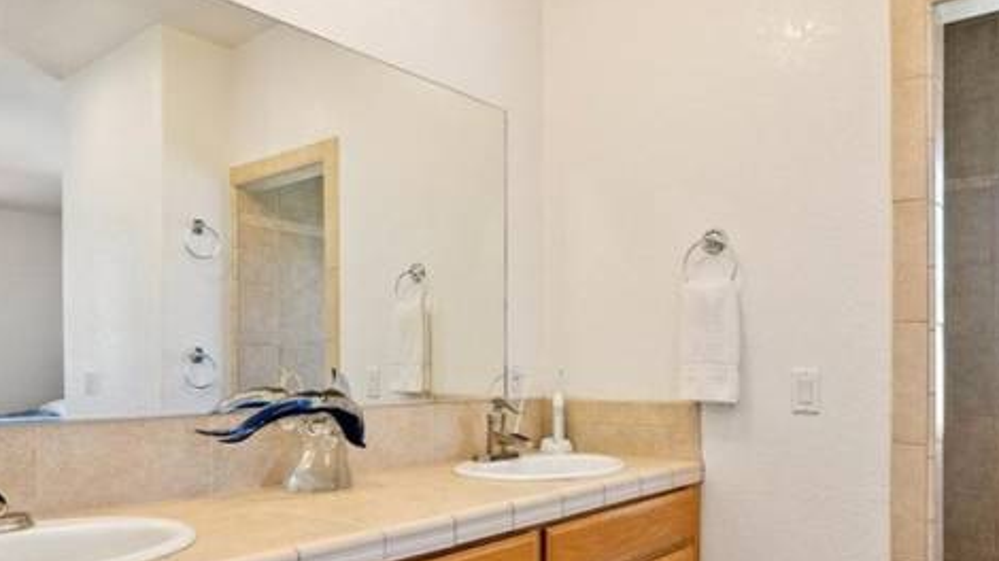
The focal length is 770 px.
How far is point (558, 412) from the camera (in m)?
2.37
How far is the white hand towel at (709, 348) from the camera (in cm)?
214.5
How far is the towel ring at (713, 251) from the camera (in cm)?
219.3
